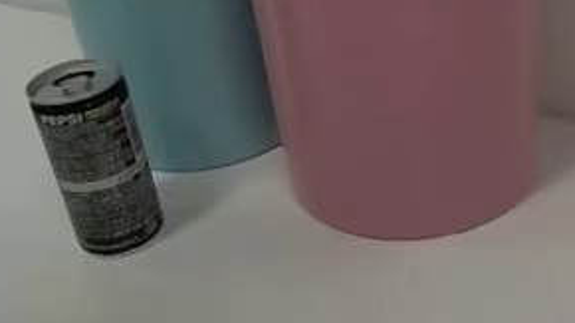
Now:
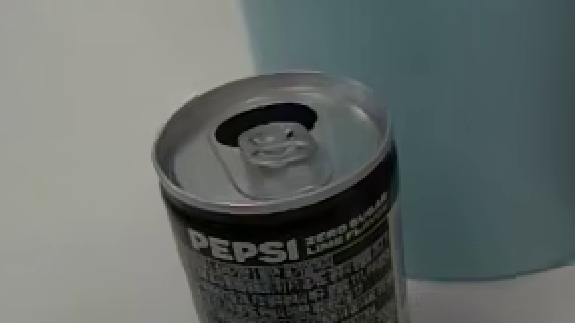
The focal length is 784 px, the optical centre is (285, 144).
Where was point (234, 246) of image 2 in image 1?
[57, 118]
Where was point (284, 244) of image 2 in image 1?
[76, 115]
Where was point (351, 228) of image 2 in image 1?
[103, 109]
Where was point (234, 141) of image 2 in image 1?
[59, 84]
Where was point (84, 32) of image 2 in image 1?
out of view
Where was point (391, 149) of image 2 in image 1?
[120, 81]
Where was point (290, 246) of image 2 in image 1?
[78, 116]
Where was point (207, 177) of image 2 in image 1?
[47, 95]
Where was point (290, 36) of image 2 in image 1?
[96, 48]
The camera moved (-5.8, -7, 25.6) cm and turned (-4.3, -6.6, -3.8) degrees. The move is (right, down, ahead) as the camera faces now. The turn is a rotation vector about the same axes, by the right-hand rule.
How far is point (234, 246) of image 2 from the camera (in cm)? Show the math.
In image 1: (57, 118)
Lens distortion: small
Corrected for the turn = (57, 118) rotated by (4.3, 6.6, 3.8) degrees = (155, 48)
Shift in y = 48 − 246 = -198 px
Pixels from centre = 48 − 144 = -96 px
Depth = (focal length × move down − pixels from centre × move ahead) / shift = (784 × (-7) − (-96) × 25.6) / (-198) = (-5488 − (-2457.6)) / (-198) = -3030.4 / (-198) = 15.3 cm
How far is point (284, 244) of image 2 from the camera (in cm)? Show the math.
In image 1: (76, 115)
Lens distortion: small
Corrected for the turn = (76, 115) rotated by (4.3, 6.6, 3.8) degrees = (174, 47)
Shift in y = 47 − 244 = -197 px
Pixels from centre = 47 − 144 = -97 px
Depth = (focal length × move down − pixels from centre × move ahead) / shift = (784 × (-7) − (-97) × 25.6) / (-197) = (-5488 − (-2483.2)) / (-197) = -3004.8 / (-197) = 15.3 cm
